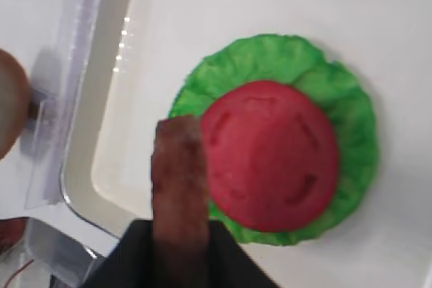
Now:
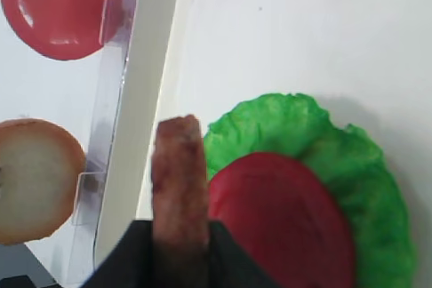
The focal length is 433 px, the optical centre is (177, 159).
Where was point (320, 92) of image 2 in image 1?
[297, 33]
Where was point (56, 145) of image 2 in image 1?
[5, 71]
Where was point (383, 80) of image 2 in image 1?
[349, 28]
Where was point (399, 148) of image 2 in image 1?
[357, 79]
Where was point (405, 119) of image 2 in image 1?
[363, 58]
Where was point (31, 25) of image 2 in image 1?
out of view
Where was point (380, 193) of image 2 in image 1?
[357, 109]
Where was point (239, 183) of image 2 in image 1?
[242, 105]
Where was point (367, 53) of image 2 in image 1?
[338, 6]
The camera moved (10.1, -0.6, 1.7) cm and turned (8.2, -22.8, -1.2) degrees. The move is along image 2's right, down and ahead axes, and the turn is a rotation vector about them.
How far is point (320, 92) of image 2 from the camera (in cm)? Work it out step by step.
Same point in image 1: (297, 33)
Lens distortion: small
Corrected for the turn = (297, 33) rotated by (-8.2, 22.8, 1.2) degrees = (513, 83)
Parallax in x = 513 - 320 = 193 px
Pixels from centre = 513 - 177 = 336 px
Depth = (focal length * move right - pixels from centre * move ahead) / parallax = (433 * 10.1 - 336 * 1.7) / 193 = (4373.3 - 571.2) / 193 = 3802.1 / 193 = 19.7 cm
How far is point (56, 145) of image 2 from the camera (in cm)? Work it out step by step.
Same point in image 1: (5, 71)
Lens distortion: small
Corrected for the turn = (5, 71) rotated by (-8.2, 22.8, 1.2) degrees = (188, 137)
Parallax in x = 188 - 56 = 132 px
Pixels from centre = 188 - 177 = 11 px
Depth = (focal length * move right - pixels from centre * move ahead) / parallax = (433 * 10.1 - 11 * 1.7) / 132 = (4373.3 - 18.7) / 132 = 4354.6 / 132 = 33.0 cm
